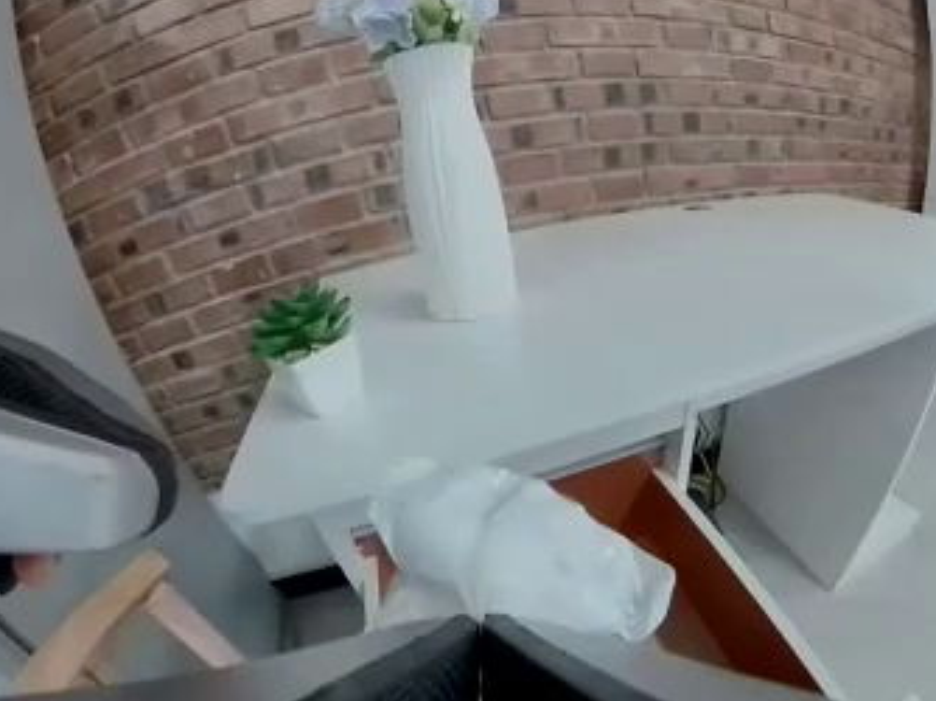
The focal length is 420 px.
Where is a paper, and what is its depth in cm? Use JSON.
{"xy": [519, 548], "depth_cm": 12.2}
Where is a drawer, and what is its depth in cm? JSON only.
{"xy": [718, 570], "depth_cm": 31.3}
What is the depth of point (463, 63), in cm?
29.5
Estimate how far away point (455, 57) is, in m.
0.29
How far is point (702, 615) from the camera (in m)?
0.35
